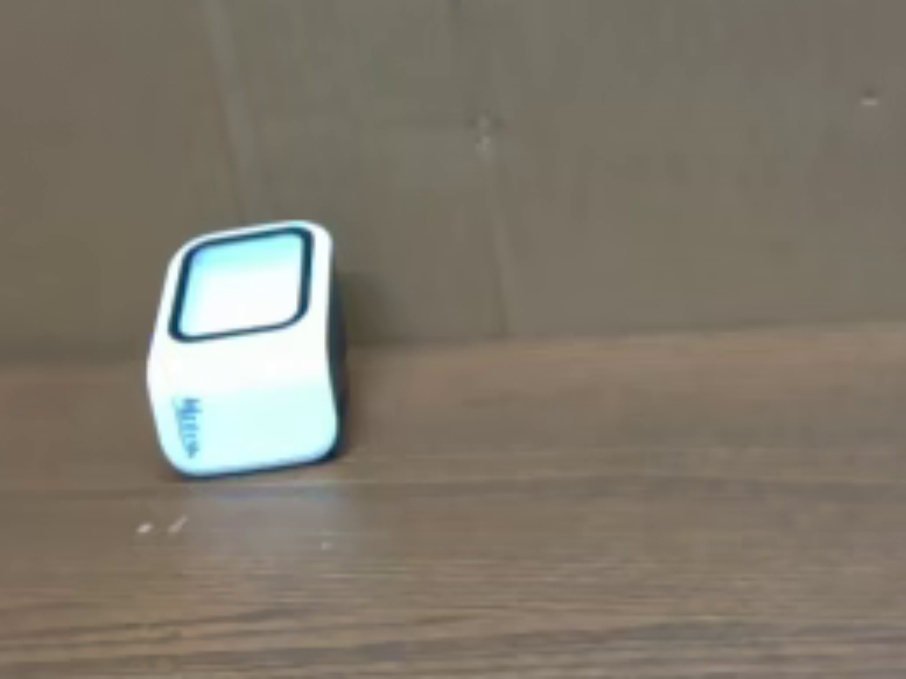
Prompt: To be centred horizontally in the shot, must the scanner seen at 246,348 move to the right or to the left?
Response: Right

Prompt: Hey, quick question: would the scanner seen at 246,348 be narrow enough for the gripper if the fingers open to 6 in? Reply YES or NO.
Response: YES

